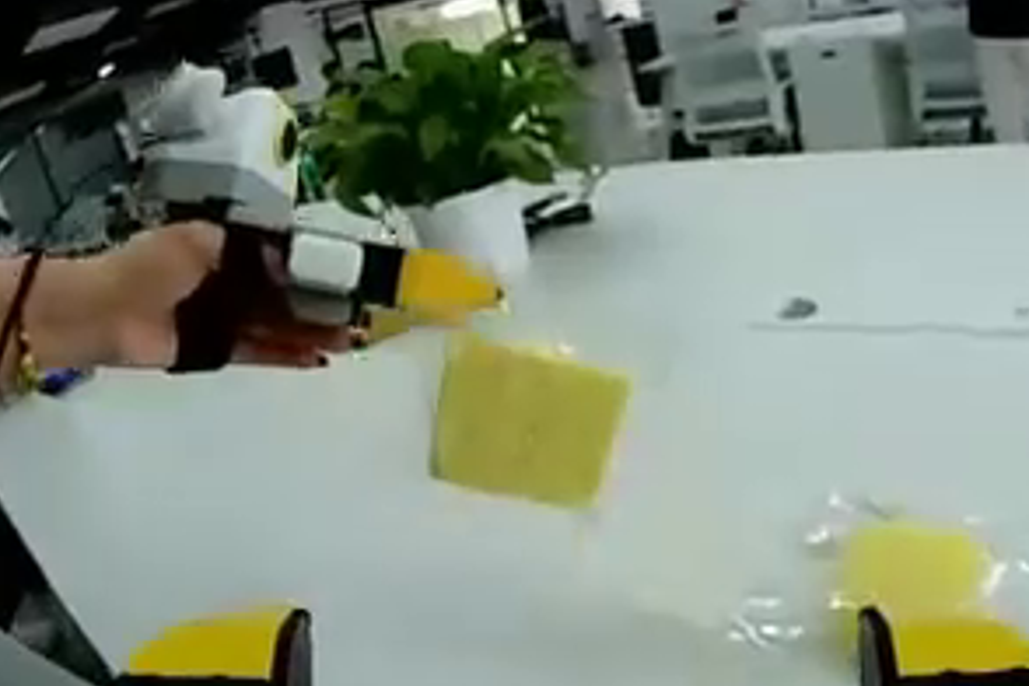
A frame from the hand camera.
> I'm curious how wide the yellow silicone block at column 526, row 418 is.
My estimate is 8.6 cm.
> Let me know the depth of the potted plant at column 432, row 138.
I'd estimate 81.2 cm.
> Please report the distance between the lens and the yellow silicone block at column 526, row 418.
Depth: 34.1 cm.
